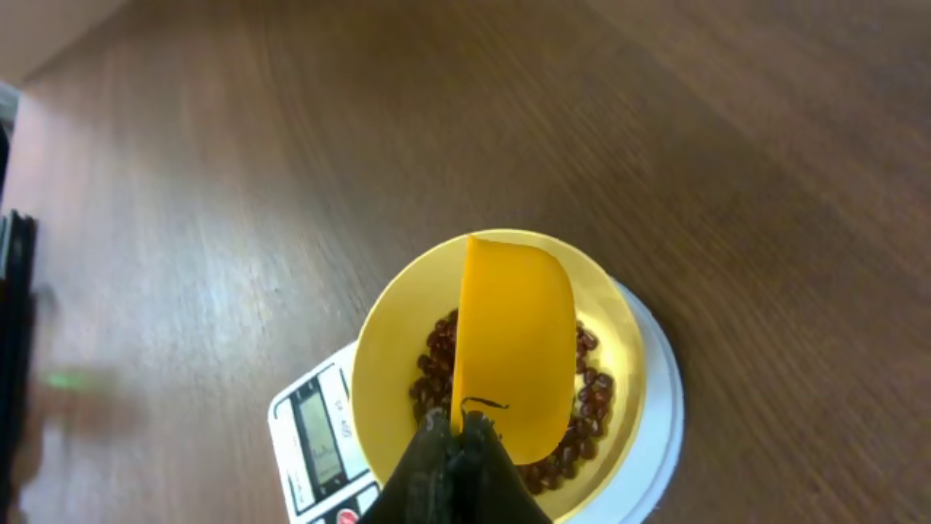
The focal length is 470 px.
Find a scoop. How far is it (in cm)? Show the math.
Pixel: (515, 335)
Endpoints: (457, 347), (573, 356)
Apparent size = √((573 - 457)² + (356 - 347)²) = 116 px
Actual size ≈ 3.0 cm
Distance = focal length · actual size / apparent size = 470 · 3.0 / 116 = 12.2 cm
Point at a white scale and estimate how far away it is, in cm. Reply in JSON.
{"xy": [330, 486], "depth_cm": 25.5}
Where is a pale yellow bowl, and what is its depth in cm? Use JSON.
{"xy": [418, 299], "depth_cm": 22.7}
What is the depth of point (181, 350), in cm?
36.6
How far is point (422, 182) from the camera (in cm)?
35.2
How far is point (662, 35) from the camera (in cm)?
33.4
